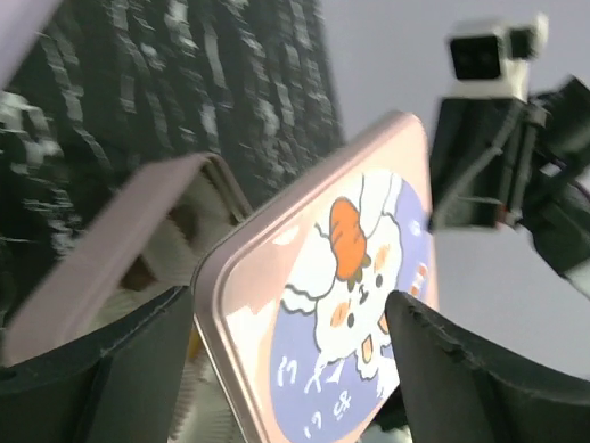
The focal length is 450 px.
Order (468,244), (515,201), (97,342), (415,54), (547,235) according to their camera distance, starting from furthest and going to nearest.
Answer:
1. (468,244)
2. (415,54)
3. (547,235)
4. (515,201)
5. (97,342)

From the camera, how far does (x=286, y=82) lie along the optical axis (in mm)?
586

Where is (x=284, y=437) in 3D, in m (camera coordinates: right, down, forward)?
(-0.005, 0.108, 0.216)

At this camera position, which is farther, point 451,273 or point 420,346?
point 451,273

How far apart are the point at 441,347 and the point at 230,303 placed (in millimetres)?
92

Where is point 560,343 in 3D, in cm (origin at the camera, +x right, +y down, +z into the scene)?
(48.6, 22.3, 79.4)

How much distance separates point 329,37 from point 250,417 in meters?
0.687

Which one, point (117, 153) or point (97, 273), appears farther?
point (117, 153)

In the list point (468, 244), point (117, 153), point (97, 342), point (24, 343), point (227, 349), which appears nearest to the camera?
point (97, 342)

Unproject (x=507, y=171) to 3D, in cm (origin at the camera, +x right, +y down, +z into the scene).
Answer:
(16.1, -3.8, 33.7)

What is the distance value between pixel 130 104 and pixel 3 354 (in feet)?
0.629

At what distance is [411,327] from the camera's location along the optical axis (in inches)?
4.77

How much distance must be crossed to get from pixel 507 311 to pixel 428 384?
807 mm

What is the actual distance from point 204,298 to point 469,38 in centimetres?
29.9

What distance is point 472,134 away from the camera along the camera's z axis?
340 millimetres

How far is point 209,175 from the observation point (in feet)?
1.127

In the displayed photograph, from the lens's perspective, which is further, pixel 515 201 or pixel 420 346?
pixel 515 201

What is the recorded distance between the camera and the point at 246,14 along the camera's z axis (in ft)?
1.661

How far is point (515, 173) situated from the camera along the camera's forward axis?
0.346 m

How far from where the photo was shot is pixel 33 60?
0.267 m

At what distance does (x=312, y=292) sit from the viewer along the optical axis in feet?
0.692

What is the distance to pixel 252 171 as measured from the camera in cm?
48.5

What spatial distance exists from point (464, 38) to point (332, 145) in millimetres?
375
